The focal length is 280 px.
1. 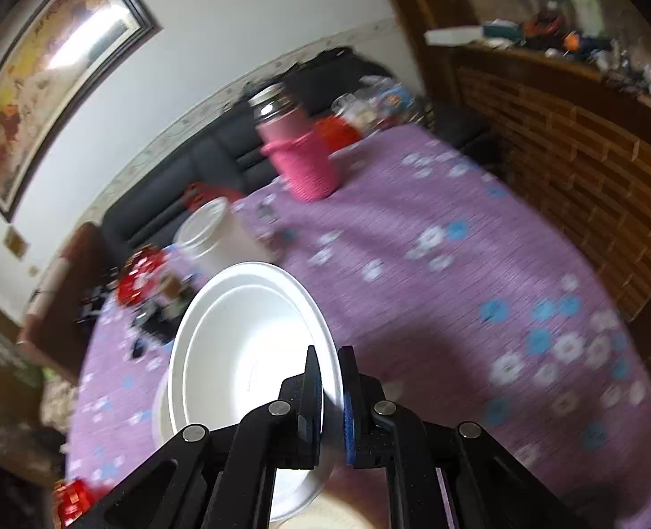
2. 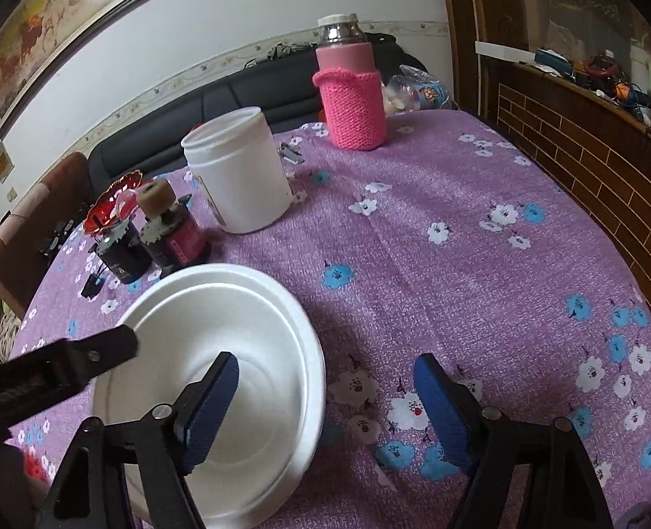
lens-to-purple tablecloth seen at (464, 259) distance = 0.190 metres
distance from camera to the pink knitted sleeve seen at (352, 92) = 0.280 metres
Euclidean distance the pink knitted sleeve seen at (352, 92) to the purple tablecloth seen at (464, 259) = 0.229 metres
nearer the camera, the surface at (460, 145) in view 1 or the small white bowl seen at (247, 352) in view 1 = the small white bowl seen at (247, 352) in view 1
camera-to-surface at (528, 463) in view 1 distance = 0.116 metres
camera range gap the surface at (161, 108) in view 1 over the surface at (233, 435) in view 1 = 1.095 metres
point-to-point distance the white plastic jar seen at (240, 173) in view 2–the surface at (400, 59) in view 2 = 1.241 metres
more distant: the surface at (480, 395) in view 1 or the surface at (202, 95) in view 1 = the surface at (202, 95) in view 1
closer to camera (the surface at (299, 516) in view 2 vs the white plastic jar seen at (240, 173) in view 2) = the surface at (299, 516) in view 2
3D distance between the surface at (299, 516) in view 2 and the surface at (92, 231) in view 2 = 0.548 metres
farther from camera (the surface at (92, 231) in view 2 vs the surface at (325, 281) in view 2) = the surface at (92, 231) in view 2
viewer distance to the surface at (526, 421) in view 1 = 0.137 metres
